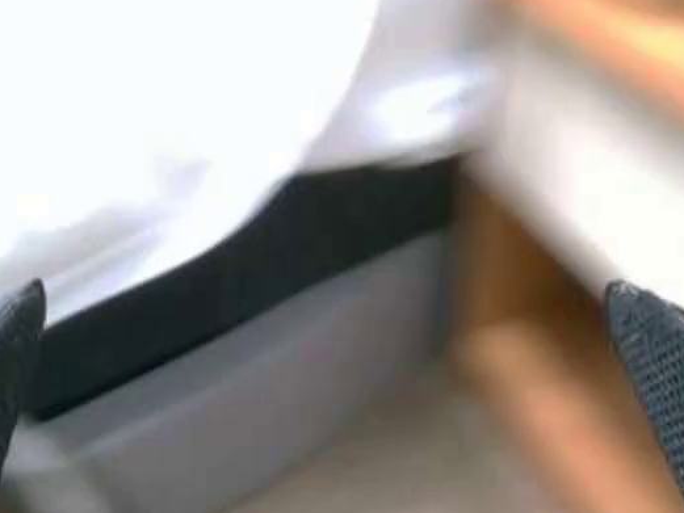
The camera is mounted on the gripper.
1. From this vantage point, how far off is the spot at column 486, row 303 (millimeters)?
about 894 mm
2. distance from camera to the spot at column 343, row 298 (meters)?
about 0.847 m
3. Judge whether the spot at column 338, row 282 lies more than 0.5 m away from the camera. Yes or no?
yes
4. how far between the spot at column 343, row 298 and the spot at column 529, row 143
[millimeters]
about 318 mm
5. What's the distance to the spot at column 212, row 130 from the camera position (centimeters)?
about 46.8 cm
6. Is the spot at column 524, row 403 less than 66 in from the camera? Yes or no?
yes
